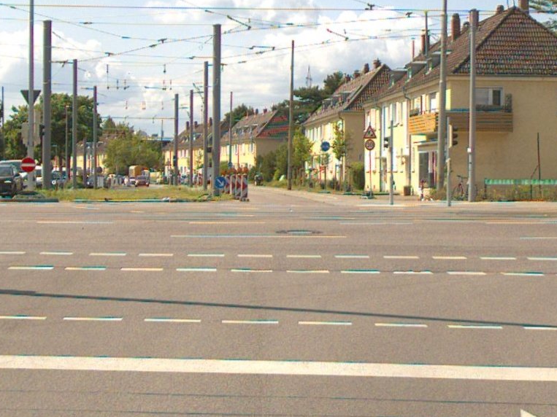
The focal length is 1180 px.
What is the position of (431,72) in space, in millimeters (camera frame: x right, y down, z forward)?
(9207, -7791, 70323)

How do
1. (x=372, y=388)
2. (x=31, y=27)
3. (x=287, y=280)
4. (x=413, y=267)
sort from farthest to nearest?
(x=31, y=27), (x=413, y=267), (x=287, y=280), (x=372, y=388)

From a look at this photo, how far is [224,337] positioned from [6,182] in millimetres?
49738

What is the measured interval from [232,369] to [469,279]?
6443mm

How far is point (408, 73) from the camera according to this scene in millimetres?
78304

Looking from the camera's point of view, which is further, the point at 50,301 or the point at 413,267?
the point at 413,267

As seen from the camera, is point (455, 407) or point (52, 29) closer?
point (455, 407)

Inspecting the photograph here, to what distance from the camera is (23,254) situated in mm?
16621

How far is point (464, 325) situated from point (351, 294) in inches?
87.0

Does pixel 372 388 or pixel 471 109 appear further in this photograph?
pixel 471 109

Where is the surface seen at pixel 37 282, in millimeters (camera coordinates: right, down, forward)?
(-2764, 806, 13698)

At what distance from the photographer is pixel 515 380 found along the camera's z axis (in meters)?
8.34

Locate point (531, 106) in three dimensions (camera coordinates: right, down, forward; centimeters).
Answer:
(1365, -525, 6307)

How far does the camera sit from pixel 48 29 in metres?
60.0

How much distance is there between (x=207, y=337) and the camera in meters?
9.91

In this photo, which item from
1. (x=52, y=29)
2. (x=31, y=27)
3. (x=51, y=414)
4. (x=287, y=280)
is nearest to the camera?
(x=51, y=414)

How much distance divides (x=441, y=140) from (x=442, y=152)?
55 centimetres

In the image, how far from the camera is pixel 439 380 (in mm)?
8212

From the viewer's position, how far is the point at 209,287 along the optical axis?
44.2ft

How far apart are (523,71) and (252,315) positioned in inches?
2124

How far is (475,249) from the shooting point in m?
18.1

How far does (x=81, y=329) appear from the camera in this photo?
34.1 feet

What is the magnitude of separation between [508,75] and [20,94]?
87.0ft
